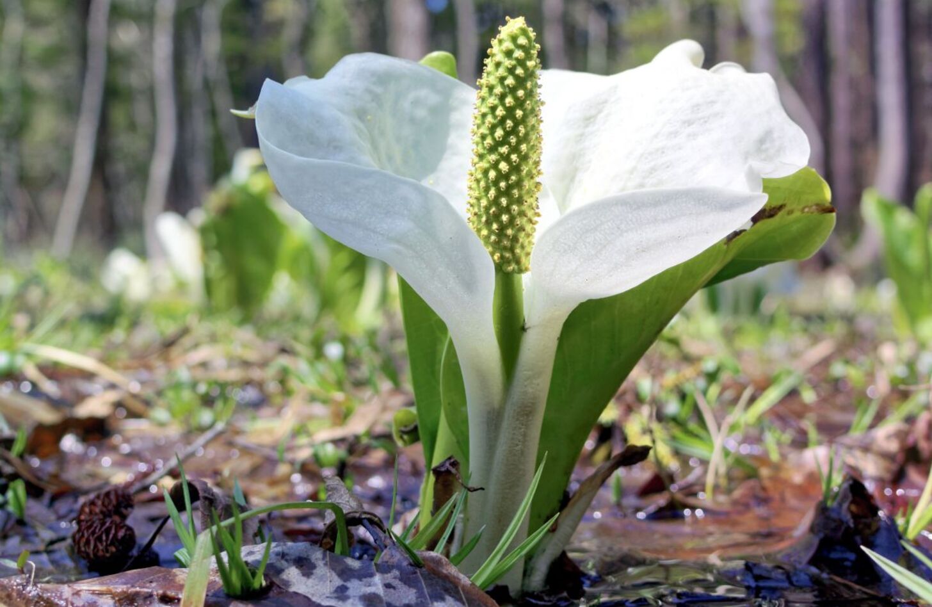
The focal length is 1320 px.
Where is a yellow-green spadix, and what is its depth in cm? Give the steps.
Pixel: (506, 149)
Opposite edges: (502, 271), (513, 18)
Span in pixels = √((513 − 502)² + (271 − 18)²) = 253 px
True span ≈ 7.5 cm
Distance = focal length × true span / span in pixels = 1320 × 7.5 / 253 = 39.1 cm
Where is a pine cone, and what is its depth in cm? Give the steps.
Pixel: (105, 529)
Opposite edges: (99, 572), (112, 486)
Span in pixels = √((112 − 99)² + (572 − 486)²) = 87 px
True span ≈ 3.0 cm
Distance = focal length × true span / span in pixels = 1320 × 3.0 / 87 = 45.5 cm
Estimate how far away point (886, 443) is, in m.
0.635
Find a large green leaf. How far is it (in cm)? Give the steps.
Pixel: (651, 312)
Opposite edges: (530, 521), (815, 175)
Span in pixels = √((815 − 530)² + (521 − 175)²) = 448 px
True span ≈ 14.3 cm
Distance = focal length × true span / span in pixels = 1320 × 14.3 / 448 = 42.1 cm
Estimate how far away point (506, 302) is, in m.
0.399
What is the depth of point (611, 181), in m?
0.415
